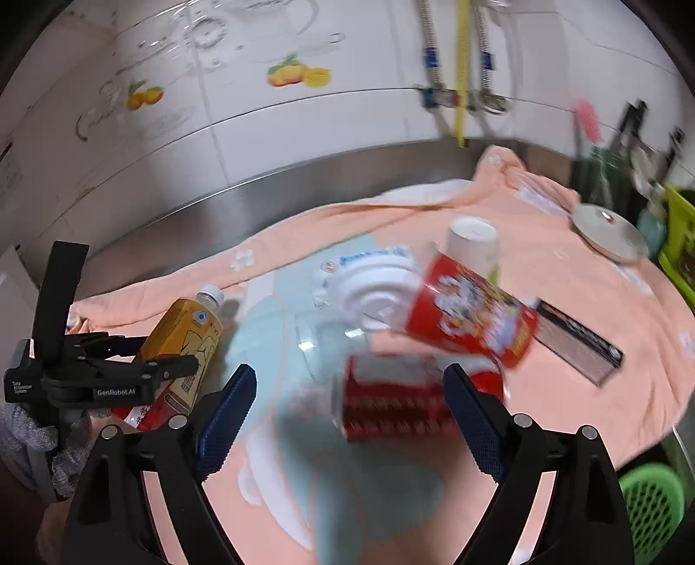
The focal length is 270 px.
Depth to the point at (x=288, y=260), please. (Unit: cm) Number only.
37.9
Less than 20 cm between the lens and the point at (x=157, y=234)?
no
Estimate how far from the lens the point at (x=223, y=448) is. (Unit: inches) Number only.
2.9
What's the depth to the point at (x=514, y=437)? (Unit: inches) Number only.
2.5
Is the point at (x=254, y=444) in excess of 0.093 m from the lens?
yes
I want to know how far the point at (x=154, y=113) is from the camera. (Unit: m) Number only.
0.251
